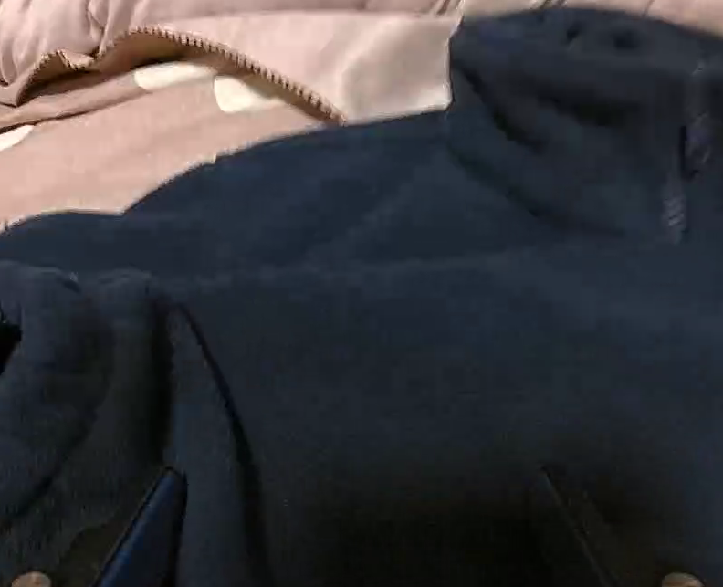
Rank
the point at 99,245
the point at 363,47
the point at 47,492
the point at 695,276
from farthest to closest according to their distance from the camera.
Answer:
the point at 363,47
the point at 99,245
the point at 695,276
the point at 47,492

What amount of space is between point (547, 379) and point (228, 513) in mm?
73

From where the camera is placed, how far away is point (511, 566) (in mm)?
95

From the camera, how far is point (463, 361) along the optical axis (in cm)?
12.0

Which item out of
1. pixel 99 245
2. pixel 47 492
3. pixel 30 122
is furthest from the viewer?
pixel 30 122

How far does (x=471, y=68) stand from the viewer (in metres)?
0.179

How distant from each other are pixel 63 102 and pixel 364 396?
28.3 cm

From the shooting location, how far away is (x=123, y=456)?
0.344 ft

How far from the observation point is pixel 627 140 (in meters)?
0.159

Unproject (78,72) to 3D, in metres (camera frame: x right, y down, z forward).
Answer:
(-0.173, -0.138, 0.294)

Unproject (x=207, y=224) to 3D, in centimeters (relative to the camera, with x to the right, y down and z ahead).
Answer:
(-5.1, -2.3, 18.1)

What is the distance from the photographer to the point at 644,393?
11.4cm

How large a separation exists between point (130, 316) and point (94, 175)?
15.7cm

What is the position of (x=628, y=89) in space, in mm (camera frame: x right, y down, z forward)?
(84, -66, 156)

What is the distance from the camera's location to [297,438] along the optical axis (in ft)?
0.361

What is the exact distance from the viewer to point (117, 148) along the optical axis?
0.826ft

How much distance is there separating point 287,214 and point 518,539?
0.402 ft

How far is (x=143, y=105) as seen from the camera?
0.886ft

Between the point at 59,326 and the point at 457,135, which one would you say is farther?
the point at 457,135

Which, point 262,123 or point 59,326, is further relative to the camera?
point 262,123

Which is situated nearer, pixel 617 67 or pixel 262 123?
pixel 617 67

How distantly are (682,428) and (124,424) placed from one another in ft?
0.399

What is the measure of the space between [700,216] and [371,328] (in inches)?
4.62
